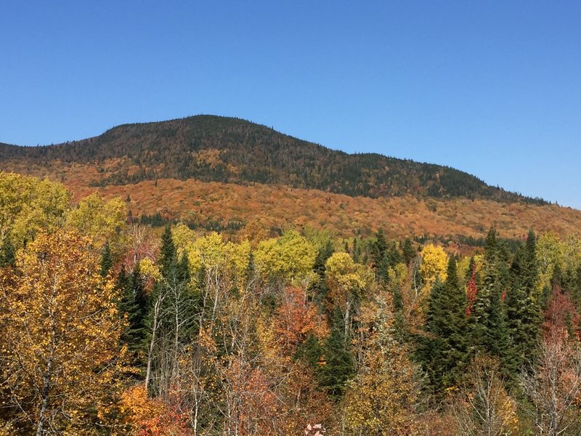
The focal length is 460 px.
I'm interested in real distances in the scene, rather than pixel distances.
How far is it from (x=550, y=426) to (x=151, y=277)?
51027mm

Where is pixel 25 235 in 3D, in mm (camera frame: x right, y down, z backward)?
(-31766, 2135, -55125)

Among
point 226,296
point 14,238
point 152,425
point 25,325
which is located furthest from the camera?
point 14,238

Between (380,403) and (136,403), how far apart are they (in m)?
14.7

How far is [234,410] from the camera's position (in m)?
18.7

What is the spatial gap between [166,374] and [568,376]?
28289 millimetres

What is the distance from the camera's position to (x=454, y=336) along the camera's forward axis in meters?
45.9

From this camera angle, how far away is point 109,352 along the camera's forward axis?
22422 mm

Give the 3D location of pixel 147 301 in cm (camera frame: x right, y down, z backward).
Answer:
(-1610, 938, -5181)

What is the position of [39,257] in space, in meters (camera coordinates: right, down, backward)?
(-14.43, 2.28, -26.42)

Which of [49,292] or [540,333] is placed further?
[540,333]

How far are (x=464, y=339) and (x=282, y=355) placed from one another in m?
18.5

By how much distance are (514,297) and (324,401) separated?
2641 centimetres

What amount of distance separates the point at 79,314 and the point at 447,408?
3396 centimetres

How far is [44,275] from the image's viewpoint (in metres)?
18.7

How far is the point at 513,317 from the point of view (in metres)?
51.6

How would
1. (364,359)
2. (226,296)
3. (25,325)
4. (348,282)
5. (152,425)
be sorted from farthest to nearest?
(348,282), (226,296), (364,359), (152,425), (25,325)

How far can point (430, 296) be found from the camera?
63906 mm

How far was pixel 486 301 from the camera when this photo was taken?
174 ft

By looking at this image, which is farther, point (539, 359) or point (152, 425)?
point (539, 359)

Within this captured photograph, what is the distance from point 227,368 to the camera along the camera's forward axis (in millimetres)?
19562

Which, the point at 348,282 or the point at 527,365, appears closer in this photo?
the point at 527,365

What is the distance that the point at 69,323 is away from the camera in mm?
17875
